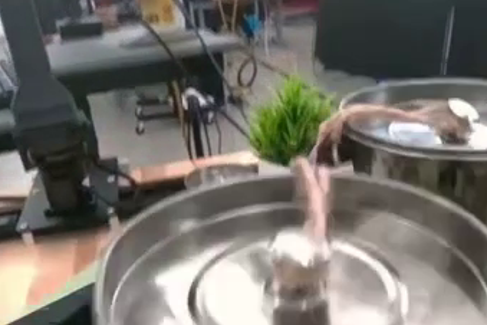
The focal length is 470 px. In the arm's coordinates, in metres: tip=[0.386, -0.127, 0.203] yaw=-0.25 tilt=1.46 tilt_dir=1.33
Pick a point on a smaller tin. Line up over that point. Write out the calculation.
Smaller tin: at (292, 305)
Spot straight below the gripper: (294, 299)
Gap right in the picture ≈ -0.002 m
Gap up in the picture ≈ -0.021 m
Picture right, in the arm's axes = (cos(yaw), sin(yaw)) = (cos(-0.25), sin(-0.25)) = (0.969, -0.247)
Picture up, in the arm's axes = (-sin(yaw), cos(yaw)) = (0.247, 0.969)
Move = gap right · picture right + gap up · picture up = -0.002 · (0.969, -0.247) + (-0.021) · (0.247, 0.969) = (-0.007, -0.020) m
Target = tip + move = (0.386, -0.127) + (-0.007, -0.020) = (0.379, -0.147) m
Length of the move = √((-0.007)² + (-0.020)²) = 0.021 m
Lined up before moving (within 0.02 m)? 0.021 ≥ 0.02, so no
